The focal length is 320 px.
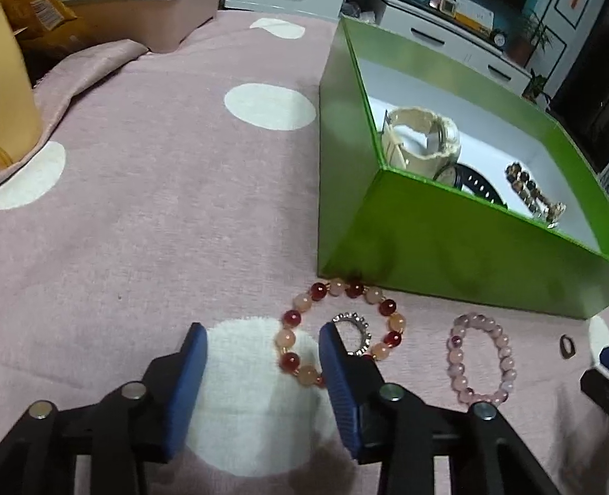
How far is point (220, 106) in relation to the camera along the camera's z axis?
0.709 feet

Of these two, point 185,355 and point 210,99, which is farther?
point 210,99

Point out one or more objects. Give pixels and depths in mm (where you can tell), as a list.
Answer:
- green box (445, 241): 128 mm
- silver ring (353, 329)
- black band (479, 185)
- cream bracelet (419, 138)
- pink bead bracelet (479, 362)
- dark bead bracelet (530, 191)

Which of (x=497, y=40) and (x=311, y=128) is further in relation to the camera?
(x=497, y=40)

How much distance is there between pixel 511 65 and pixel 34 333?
2444mm

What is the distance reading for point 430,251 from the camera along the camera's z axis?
0.134 metres

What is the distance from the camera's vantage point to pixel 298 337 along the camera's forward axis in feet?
0.455

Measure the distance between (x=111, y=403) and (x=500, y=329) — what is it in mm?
197

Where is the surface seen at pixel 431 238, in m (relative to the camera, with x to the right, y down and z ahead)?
(0.053, -0.004, 0.127)

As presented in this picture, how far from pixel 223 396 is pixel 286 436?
3.0 cm

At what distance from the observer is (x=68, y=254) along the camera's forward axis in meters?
0.125

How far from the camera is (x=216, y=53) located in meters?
0.268

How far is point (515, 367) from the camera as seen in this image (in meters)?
0.160

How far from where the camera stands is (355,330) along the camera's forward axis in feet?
0.485

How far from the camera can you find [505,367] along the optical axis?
157 mm

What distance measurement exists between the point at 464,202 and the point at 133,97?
9.10 inches

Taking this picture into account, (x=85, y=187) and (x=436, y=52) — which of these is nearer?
(x=85, y=187)

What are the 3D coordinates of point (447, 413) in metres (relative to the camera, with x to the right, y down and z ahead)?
(0.042, 0.046, 0.077)
